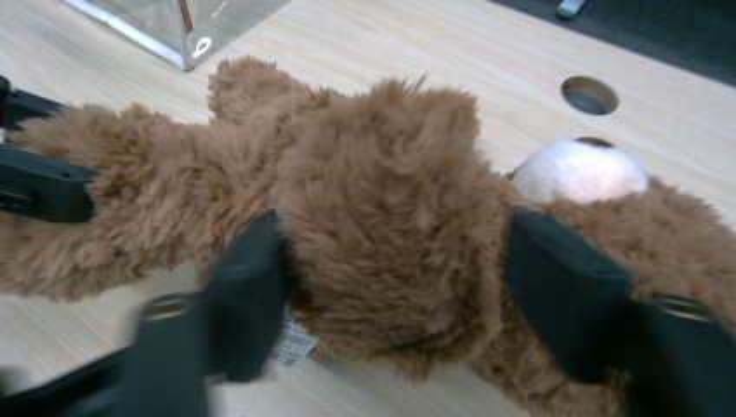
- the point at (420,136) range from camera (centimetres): 8.1
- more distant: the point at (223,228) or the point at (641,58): point at (641,58)
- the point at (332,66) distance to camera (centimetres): 34.3
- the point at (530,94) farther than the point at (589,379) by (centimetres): 25.9
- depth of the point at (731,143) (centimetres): 30.8
